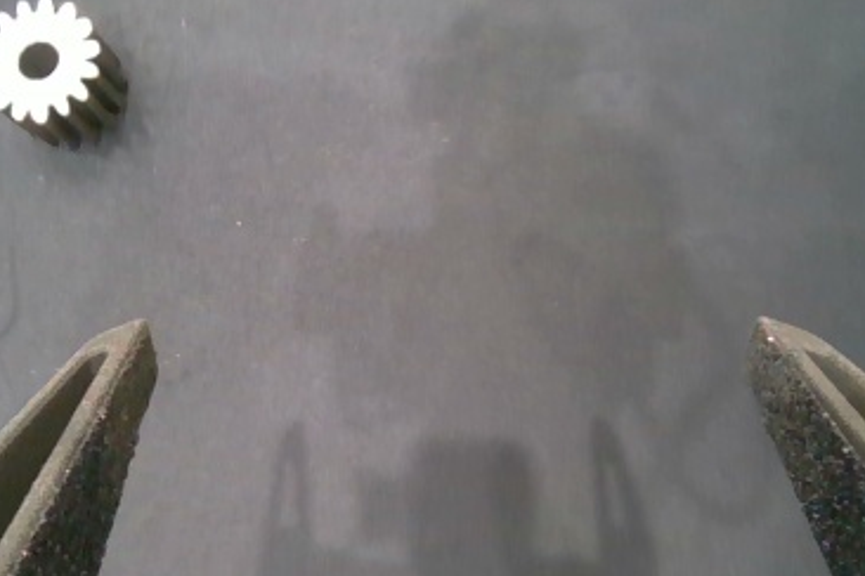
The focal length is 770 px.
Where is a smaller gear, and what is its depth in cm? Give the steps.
Pixel: (50, 81)
Edges: (9, 116), (93, 33)
Size in pixels = sqrt((93 - 9)^2 + (116 - 33)^2) = 118 px
Real size: about 3.9 cm
Depth = focal length * real size / size in pixels = 770 * 3.9 / 118 = 25.4 cm
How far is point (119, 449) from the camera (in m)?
0.111
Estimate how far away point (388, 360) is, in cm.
26.6
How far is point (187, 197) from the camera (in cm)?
27.5
